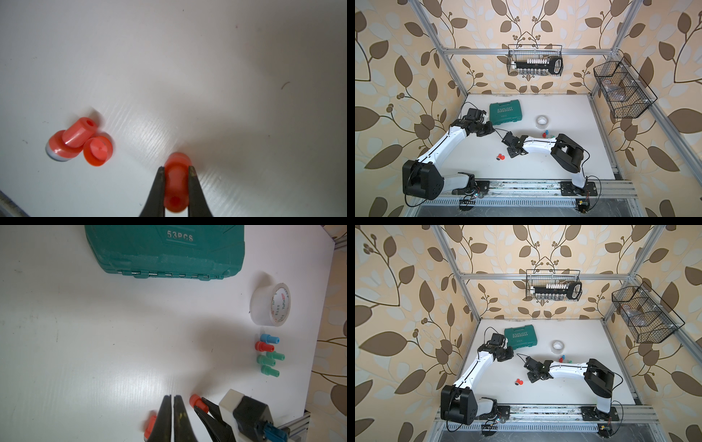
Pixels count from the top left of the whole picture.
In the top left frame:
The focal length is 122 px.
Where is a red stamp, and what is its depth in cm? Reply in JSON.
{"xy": [72, 139], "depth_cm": 10.0}
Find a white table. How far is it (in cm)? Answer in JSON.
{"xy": [207, 65], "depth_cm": 9.9}
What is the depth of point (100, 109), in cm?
11.1
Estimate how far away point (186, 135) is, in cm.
10.6
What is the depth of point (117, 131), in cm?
11.1
